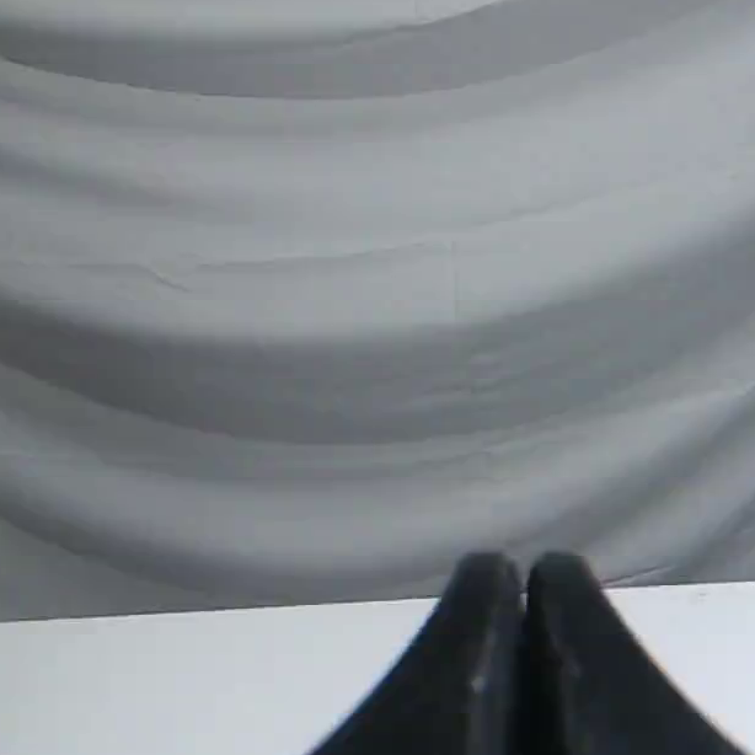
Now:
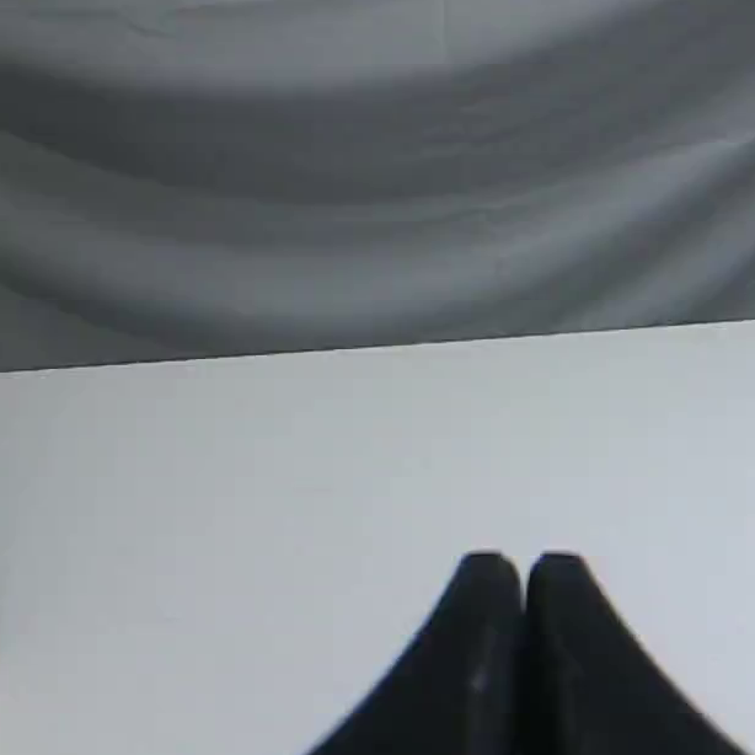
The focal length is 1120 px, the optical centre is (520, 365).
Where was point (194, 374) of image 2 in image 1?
[194, 627]
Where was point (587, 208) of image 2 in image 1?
[585, 455]
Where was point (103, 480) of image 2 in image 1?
[96, 740]
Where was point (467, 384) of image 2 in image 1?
hidden
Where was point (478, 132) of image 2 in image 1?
[482, 381]
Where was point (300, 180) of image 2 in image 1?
[308, 424]
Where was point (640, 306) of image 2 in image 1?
[637, 553]
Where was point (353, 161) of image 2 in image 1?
[360, 407]
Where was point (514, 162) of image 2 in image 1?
[515, 411]
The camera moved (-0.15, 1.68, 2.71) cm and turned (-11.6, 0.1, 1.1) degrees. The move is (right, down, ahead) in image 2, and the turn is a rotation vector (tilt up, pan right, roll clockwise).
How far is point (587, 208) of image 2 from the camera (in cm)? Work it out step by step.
Same point in image 1: (585, 455)
Lens distortion: small
Corrected for the turn = (585, 455) rotated by (11.6, -0.1, -1.1) degrees = (583, 226)
Disparity in y = 226 - 208 = 18 px
Pixels from centre = 226 - 365 = -139 px
Depth = (focal length * move down - pixels from centre * move ahead) / disparity = (1120 * 1.68 - (-139) * 2.71) / 18 = (1881.6 - (-376.69)) / 18 = 2258.29 / 18 = 125.5 cm
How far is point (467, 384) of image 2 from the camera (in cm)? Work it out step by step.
Same point in image 1: hidden, so can't triangulate
Depth ≈ 65.0 cm
